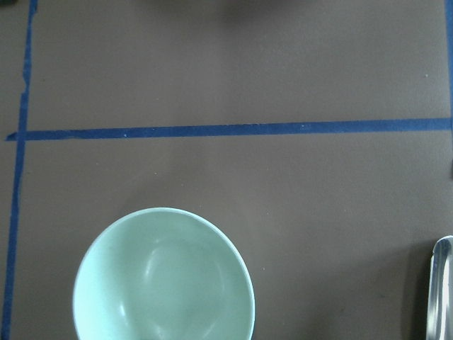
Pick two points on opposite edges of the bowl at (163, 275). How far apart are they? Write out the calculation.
Real span ≈ 12.9 cm
Edges: (77, 273), (248, 273)
Span in pixels = 248 - 77 = 171 px
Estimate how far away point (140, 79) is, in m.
0.312
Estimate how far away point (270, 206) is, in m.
0.280
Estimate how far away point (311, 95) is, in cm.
28.3
